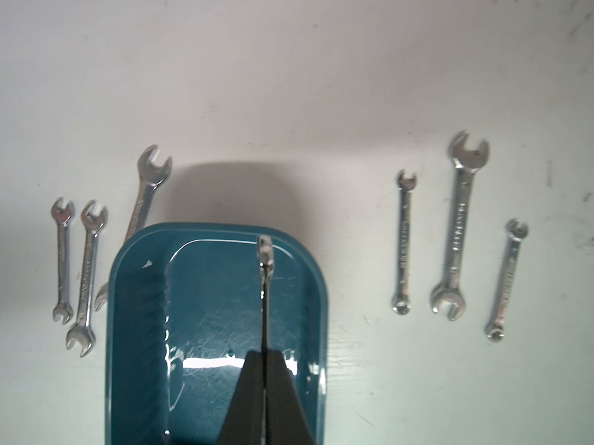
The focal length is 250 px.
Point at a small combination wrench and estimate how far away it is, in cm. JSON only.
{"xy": [516, 229], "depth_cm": 21.7}
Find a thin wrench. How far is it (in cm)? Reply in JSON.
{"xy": [61, 214], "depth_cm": 26.7}
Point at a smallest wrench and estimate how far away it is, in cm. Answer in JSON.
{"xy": [407, 183], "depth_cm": 22.7}
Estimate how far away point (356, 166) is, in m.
0.232
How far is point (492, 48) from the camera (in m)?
0.217
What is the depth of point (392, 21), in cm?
22.6
